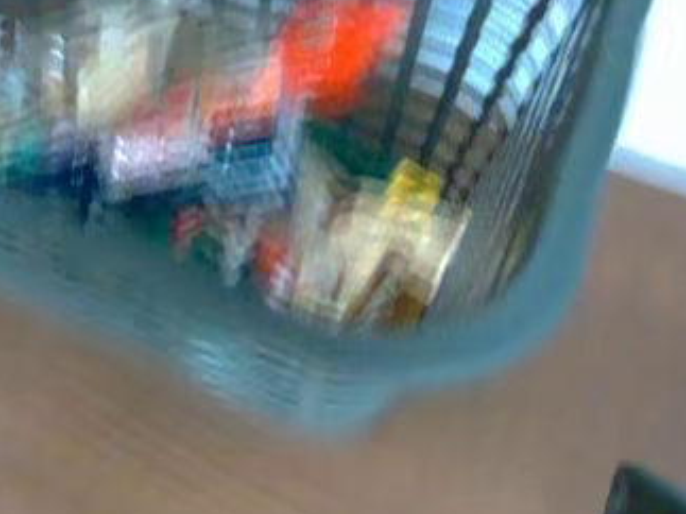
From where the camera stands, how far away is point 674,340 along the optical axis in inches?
21.81

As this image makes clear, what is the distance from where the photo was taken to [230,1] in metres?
0.50

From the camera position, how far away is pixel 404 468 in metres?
0.48

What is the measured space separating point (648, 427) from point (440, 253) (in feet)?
0.66

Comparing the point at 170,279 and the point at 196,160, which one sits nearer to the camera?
the point at 170,279

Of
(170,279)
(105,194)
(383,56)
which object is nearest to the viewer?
(170,279)

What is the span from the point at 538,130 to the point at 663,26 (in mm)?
254

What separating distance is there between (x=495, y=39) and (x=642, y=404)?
284 millimetres

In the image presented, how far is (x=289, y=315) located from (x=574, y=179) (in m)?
0.12

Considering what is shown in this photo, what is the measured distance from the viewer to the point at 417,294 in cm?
46.8

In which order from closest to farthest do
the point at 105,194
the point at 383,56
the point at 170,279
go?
the point at 170,279, the point at 105,194, the point at 383,56

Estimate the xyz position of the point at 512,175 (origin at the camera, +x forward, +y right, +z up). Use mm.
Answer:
(370, 87, 43)

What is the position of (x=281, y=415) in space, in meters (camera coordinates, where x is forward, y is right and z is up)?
(0.486, -0.044, -0.111)

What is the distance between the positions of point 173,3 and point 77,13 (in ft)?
0.26

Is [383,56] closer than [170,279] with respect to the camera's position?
No

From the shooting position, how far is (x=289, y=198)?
1.523 feet

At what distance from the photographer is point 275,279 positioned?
1.469ft

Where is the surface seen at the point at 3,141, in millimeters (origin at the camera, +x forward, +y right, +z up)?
(440, -229, 78)

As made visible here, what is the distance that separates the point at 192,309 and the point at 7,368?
0.33 meters

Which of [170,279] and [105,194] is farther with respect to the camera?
[105,194]

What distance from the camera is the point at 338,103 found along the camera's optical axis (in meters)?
0.53

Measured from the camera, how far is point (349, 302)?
46.1cm

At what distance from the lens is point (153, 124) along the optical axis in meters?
0.44
